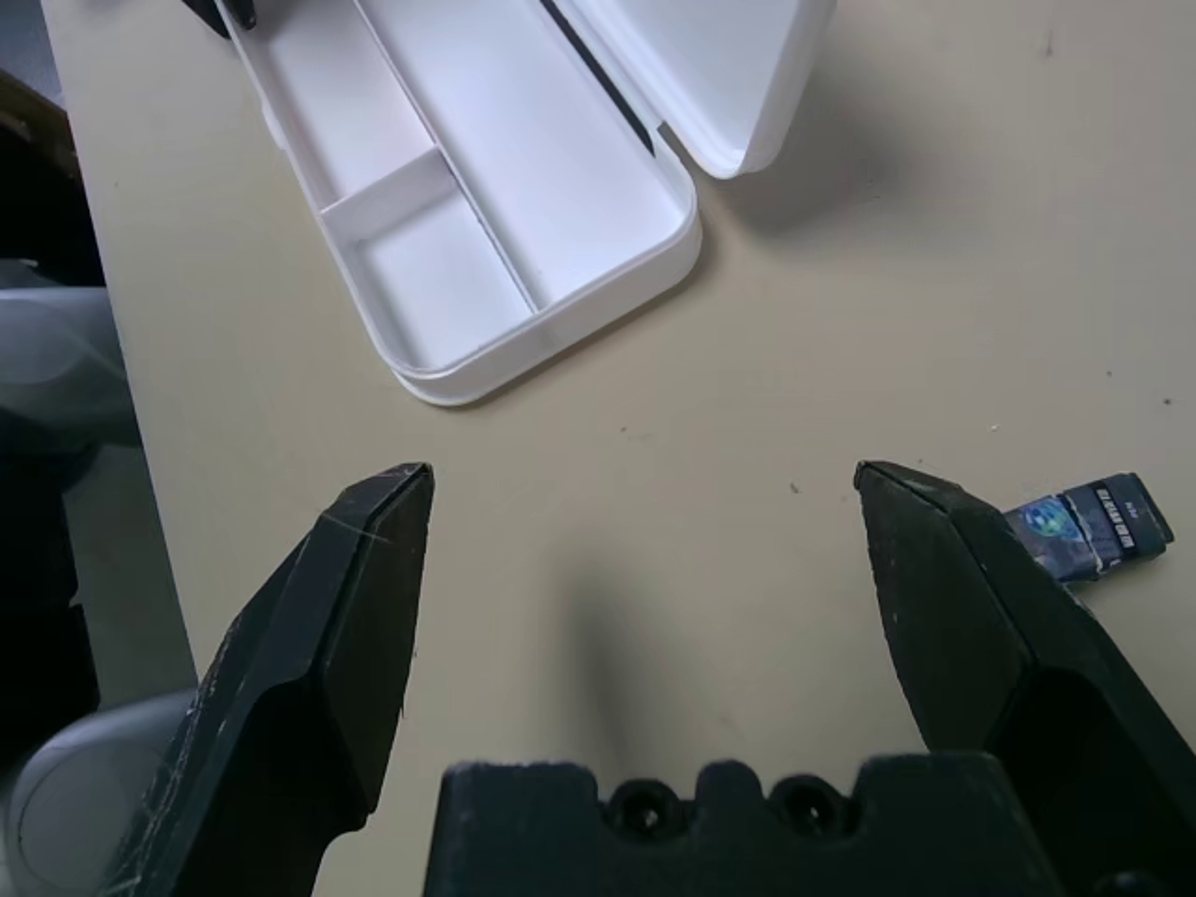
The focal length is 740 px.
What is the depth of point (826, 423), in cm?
16.2
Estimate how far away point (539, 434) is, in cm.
17.5
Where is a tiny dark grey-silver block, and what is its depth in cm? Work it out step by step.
Position in the image: (1088, 526)
Edges: (1074, 488), (1108, 573)
Size in pixels = √((1108 - 1074)² + (573 - 488)²) = 92 px
Actual size ≈ 1.6 cm
Distance = focal length · actual size / size in pixels = 740 · 1.6 / 92 = 12.9 cm
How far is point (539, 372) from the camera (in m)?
0.181
